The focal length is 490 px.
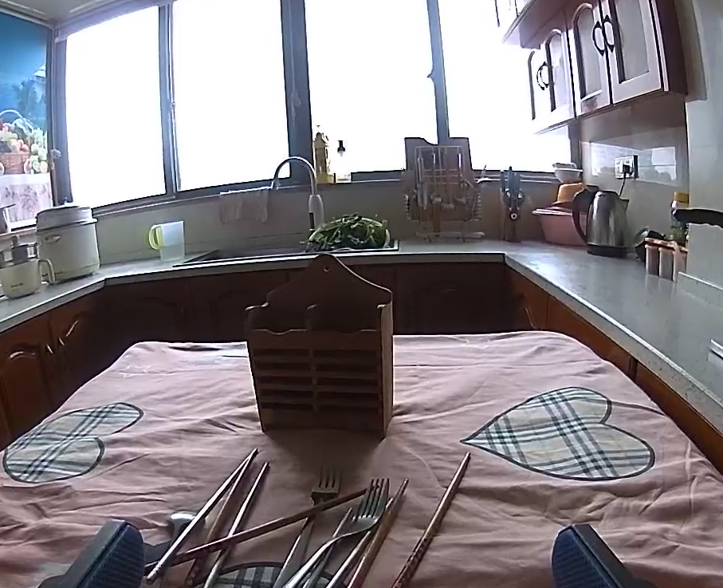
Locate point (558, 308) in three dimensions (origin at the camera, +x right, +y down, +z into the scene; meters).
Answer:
(0.440, 0.020, 1.043)

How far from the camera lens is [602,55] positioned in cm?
119.2

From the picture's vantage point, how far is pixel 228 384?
2.194 ft

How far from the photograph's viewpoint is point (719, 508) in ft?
1.01

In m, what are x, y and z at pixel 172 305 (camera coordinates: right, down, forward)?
(-0.675, 0.024, 1.678)

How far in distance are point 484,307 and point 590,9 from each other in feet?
3.48

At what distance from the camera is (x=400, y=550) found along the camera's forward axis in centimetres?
31.9

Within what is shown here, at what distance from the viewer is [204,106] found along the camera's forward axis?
2302mm

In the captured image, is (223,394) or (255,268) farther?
(255,268)

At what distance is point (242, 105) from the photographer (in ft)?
7.51

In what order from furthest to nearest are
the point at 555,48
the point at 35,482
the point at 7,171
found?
the point at 7,171 > the point at 555,48 > the point at 35,482

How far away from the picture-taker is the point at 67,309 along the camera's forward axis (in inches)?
56.87

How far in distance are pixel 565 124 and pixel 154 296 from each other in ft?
5.31

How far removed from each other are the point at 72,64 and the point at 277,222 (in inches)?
64.76

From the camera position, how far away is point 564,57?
1.50 metres

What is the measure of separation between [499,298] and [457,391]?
1041 mm

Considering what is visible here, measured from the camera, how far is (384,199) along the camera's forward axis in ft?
6.90

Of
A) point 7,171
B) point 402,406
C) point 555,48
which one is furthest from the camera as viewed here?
point 7,171

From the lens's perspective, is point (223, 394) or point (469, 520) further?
point (223, 394)

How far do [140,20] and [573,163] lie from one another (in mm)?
2349

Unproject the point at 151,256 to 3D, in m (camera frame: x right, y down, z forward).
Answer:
(-1.007, -0.209, 2.225)

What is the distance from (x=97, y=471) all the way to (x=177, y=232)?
1.71 m

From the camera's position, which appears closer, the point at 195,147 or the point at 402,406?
the point at 402,406
